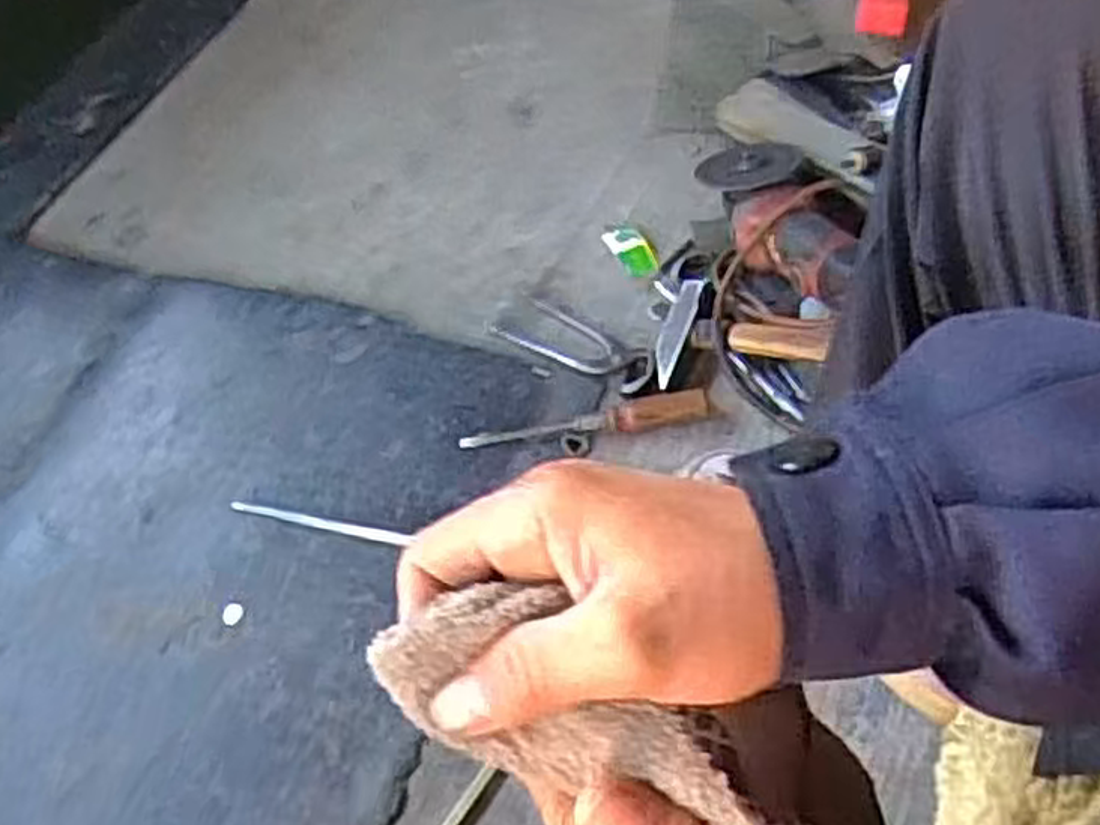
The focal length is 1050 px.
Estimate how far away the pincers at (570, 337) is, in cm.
99.1
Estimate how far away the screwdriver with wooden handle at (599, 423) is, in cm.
92.3
